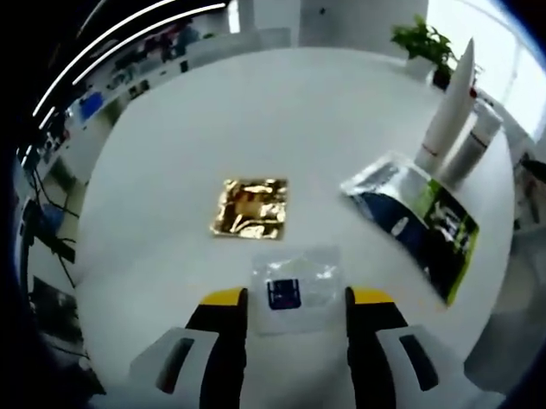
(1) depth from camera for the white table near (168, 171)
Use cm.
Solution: around 20.9 centimeters
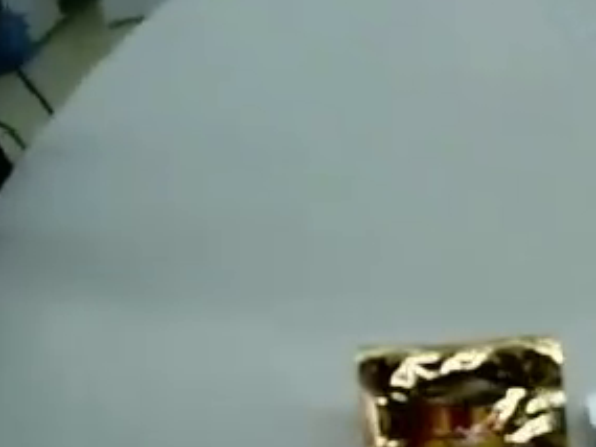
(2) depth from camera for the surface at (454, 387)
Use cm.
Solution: around 11.7 centimeters
